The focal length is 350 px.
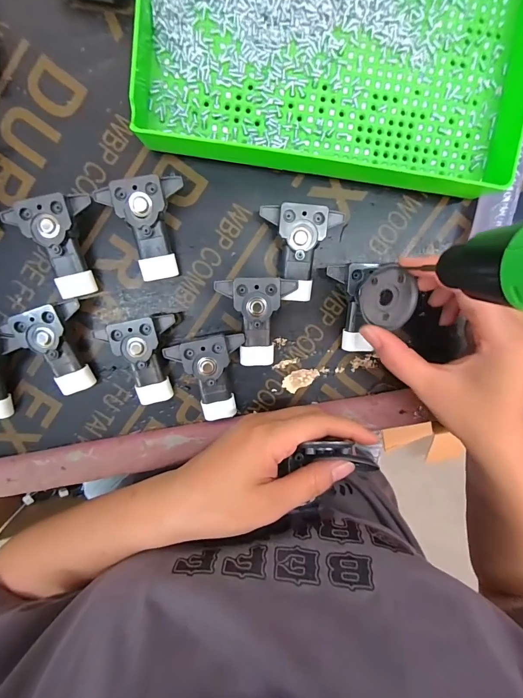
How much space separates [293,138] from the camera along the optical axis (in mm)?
236

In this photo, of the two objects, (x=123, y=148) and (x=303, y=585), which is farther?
(x=123, y=148)

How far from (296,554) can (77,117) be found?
323 mm

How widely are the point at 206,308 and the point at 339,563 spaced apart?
192 millimetres

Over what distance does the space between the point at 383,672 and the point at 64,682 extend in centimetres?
16.2

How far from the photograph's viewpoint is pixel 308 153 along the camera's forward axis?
0.781 ft

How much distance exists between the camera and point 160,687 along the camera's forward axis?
0.17m

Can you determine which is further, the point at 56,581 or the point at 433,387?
the point at 56,581

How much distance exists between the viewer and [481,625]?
0.632 feet

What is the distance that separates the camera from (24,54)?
23.1cm

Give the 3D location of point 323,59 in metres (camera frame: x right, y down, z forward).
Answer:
(0.041, -0.190, 0.228)

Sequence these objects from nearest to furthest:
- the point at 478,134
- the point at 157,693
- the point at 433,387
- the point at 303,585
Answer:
1. the point at 157,693
2. the point at 303,585
3. the point at 433,387
4. the point at 478,134

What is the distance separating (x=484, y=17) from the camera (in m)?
0.23

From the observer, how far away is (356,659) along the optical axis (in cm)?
17.1

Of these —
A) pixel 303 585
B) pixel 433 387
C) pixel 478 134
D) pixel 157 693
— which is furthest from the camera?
pixel 478 134

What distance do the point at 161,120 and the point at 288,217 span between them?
0.11 m

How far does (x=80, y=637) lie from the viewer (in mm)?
194

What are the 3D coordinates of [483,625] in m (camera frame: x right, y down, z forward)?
(0.125, 0.155, 0.194)

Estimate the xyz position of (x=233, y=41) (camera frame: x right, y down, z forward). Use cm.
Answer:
(-1.8, -19.8, 22.4)

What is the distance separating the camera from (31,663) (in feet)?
0.62

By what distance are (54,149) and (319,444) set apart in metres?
0.27

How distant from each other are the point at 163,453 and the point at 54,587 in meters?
0.12
